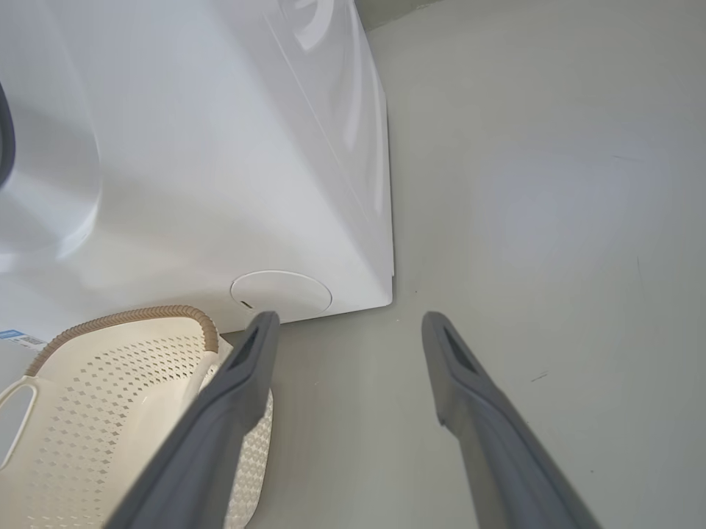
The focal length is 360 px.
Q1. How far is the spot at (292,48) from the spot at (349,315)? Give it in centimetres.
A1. 26.9 centimetres.

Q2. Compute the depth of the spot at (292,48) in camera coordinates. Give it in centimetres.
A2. 23.2 centimetres.

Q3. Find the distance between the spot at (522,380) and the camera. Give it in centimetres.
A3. 30.7 centimetres.

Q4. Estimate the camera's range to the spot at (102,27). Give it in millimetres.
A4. 155 millimetres.

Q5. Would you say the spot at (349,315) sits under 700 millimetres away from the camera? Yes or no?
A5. Yes.

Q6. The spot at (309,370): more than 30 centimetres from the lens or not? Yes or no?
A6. Yes.

